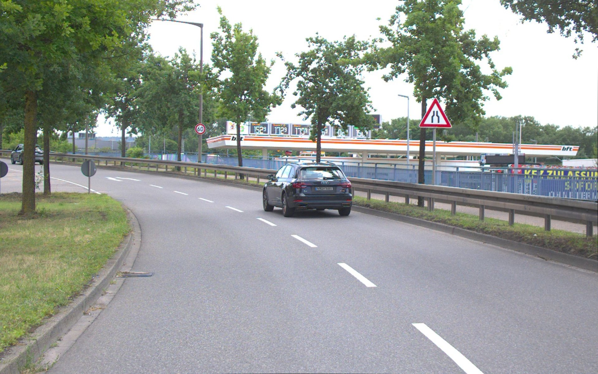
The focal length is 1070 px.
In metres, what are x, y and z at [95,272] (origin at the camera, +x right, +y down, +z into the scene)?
(-2.41, 1.06, 12.73)

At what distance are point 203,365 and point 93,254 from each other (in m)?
7.80

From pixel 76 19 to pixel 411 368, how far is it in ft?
29.2

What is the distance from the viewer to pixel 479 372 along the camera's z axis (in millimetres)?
7735

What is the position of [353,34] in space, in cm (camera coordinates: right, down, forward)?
(217, -569, 4108)

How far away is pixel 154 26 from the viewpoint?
16.4 meters

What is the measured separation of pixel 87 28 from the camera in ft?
53.2

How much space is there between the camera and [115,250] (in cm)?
1617

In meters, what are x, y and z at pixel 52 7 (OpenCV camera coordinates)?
(-3.48, -2.49, 15.18)

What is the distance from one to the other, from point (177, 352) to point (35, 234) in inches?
475

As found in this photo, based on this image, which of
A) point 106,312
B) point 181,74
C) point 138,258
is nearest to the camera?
point 106,312

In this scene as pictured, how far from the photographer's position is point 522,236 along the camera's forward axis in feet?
61.0

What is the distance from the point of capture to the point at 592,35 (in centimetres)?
1796

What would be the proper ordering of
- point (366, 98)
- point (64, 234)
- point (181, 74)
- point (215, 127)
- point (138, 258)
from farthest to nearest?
1. point (181, 74)
2. point (215, 127)
3. point (366, 98)
4. point (64, 234)
5. point (138, 258)

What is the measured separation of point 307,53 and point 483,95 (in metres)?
13.3

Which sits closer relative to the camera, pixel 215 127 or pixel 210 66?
pixel 215 127

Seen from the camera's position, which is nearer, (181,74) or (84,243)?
(84,243)

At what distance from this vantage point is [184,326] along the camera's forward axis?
991 centimetres

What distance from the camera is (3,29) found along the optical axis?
1406cm

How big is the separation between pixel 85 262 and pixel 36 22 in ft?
10.7

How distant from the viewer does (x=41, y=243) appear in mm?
18333

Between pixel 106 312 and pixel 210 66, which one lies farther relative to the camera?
pixel 210 66

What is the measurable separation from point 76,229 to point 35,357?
12.9 meters
